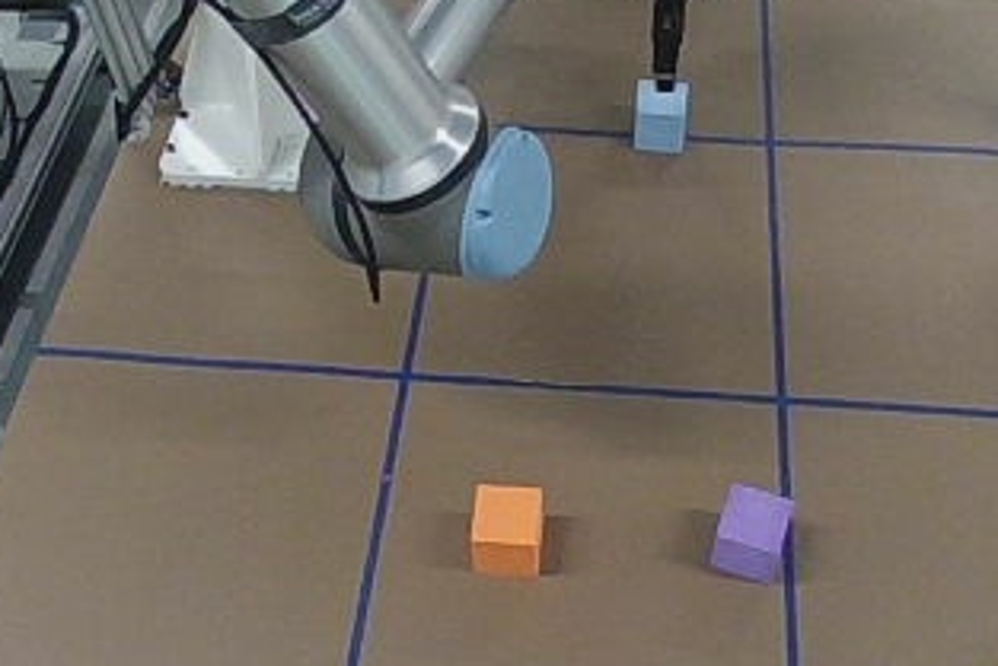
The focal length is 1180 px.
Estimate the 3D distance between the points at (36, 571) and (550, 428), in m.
0.513
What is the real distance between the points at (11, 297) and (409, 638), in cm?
170.7
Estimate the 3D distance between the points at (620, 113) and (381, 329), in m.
0.445
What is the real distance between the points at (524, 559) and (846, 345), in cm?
44.3
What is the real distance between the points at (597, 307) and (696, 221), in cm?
17.7
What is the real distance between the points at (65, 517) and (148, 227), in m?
0.390
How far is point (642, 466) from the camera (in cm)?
118.7
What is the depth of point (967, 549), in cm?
113.6
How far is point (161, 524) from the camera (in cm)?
115.0
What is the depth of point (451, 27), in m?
1.072
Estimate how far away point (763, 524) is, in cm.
107.7
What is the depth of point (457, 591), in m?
1.106
